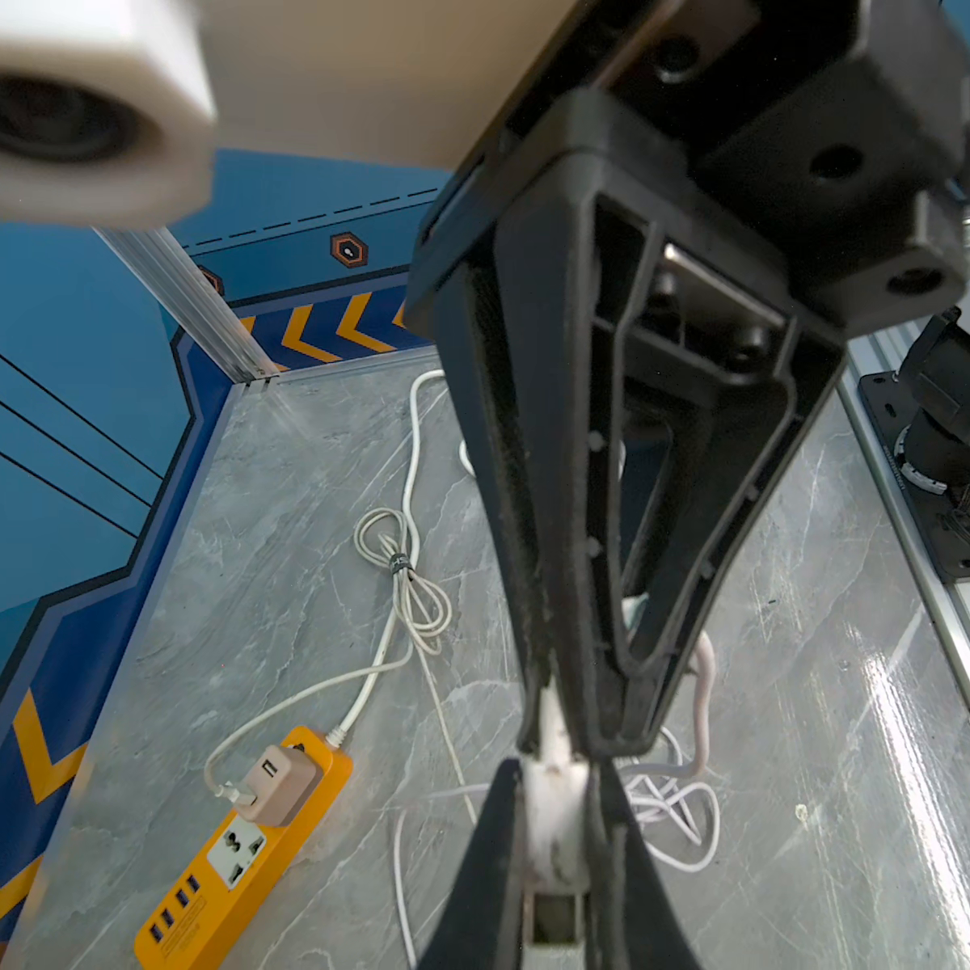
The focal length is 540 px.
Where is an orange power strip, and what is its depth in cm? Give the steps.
Pixel: (200, 917)
Endpoints: (212, 837), (274, 884)
Size in the image = √((274 - 212)² + (884 - 837)²) = 78 px
True size ≈ 5.5 cm
Depth = focal length × true size / size in the image = 540 × 5.5 / 78 = 38.1 cm
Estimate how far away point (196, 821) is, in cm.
43.3
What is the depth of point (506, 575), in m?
0.09
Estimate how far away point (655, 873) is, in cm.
6.9
